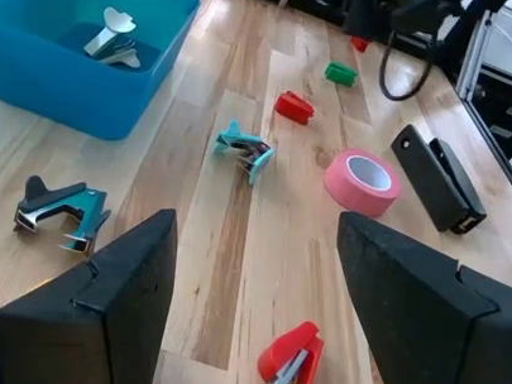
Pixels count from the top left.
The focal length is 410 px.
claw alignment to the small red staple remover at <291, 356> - right by 0.026 metres, down by 0.115 metres
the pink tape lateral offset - right by 0.111 metres
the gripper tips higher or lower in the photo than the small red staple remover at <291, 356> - higher
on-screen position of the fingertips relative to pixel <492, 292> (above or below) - above
